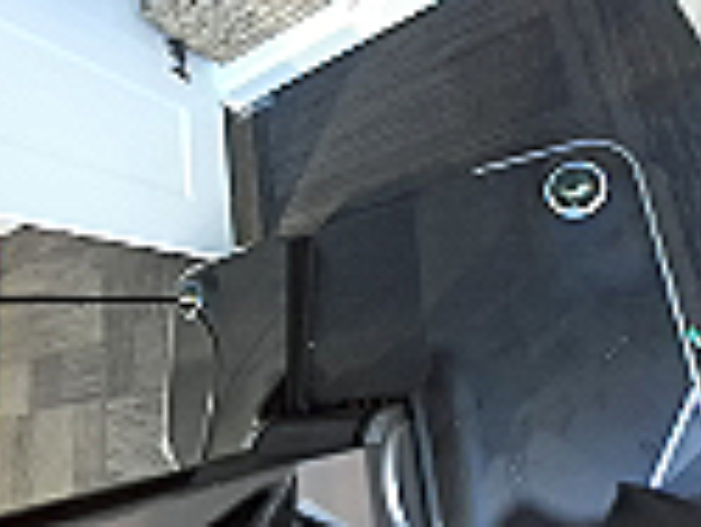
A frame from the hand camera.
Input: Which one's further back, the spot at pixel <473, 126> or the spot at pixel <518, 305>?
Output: spot at pixel <473, 126>
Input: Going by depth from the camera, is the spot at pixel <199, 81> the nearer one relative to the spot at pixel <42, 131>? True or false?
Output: False
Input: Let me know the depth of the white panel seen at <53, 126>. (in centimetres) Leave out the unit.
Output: 76.0
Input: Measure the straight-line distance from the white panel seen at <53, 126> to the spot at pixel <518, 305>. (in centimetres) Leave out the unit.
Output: 72.4
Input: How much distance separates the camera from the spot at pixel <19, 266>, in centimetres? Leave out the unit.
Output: 157.2
